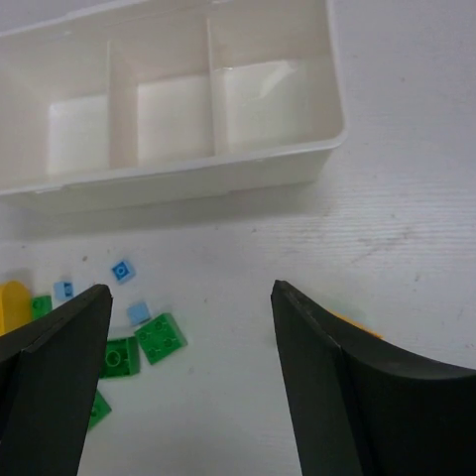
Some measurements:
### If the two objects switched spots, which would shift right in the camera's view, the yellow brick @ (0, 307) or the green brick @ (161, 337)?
the yellow brick

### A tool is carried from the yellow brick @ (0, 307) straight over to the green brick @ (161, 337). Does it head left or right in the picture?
right

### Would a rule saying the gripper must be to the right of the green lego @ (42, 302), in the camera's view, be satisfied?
yes

